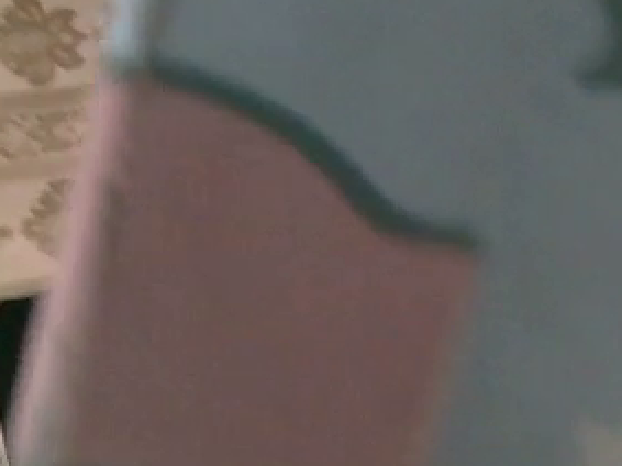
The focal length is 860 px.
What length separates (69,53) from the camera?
0.716m

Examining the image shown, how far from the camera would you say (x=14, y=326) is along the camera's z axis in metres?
0.186

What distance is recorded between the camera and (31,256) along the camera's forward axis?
27.32 inches

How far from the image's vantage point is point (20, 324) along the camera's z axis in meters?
0.186

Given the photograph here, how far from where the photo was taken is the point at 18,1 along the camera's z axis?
71.5cm

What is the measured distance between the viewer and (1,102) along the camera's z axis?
704 millimetres

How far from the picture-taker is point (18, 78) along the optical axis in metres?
0.708

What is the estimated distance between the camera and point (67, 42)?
717mm
